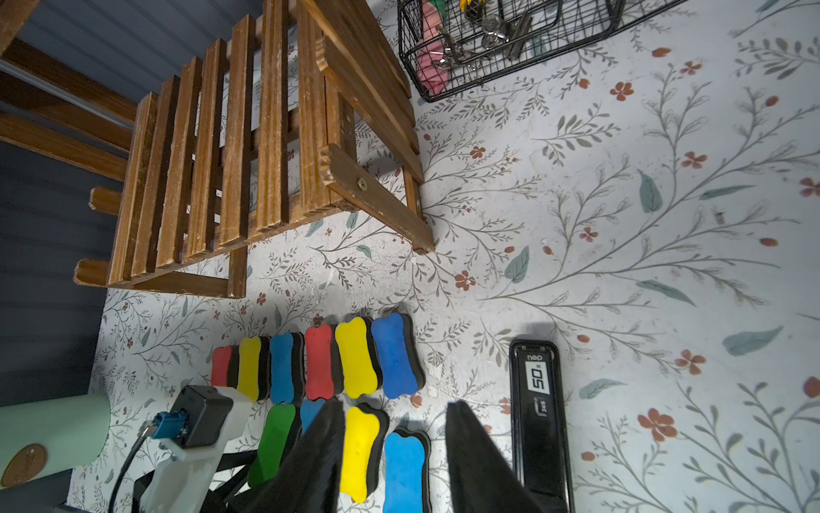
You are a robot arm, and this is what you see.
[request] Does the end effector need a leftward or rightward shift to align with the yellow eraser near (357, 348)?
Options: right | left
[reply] left
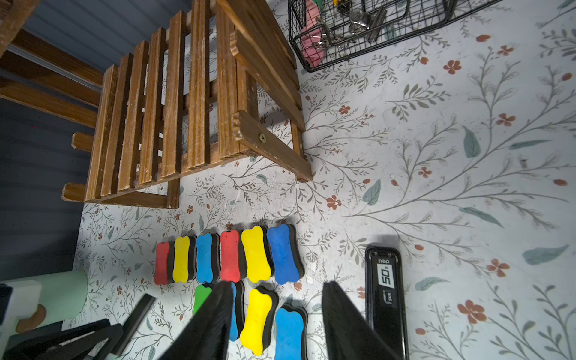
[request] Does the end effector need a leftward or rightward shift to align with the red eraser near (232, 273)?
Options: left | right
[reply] left
